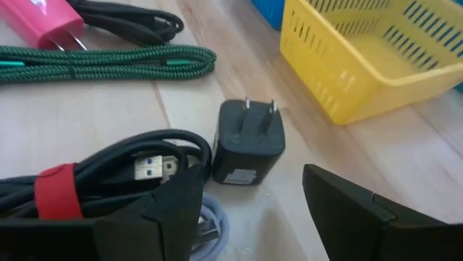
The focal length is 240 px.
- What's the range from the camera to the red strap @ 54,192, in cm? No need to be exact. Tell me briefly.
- Depth: 10 cm.
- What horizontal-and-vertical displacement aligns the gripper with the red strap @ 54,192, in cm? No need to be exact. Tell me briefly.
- Move 9 cm left and 0 cm down.
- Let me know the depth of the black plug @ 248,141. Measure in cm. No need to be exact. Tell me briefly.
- It's about 11 cm away.
